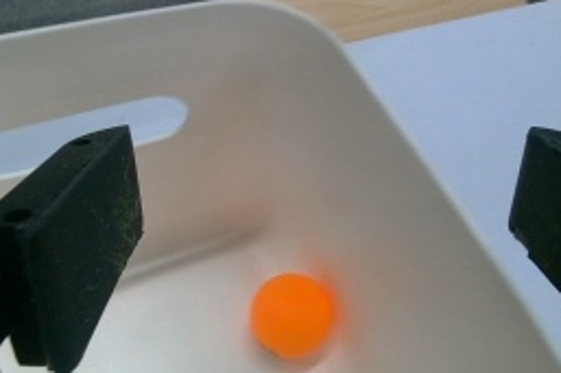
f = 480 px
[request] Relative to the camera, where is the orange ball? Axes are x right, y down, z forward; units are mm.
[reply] (-2, 59, 234)
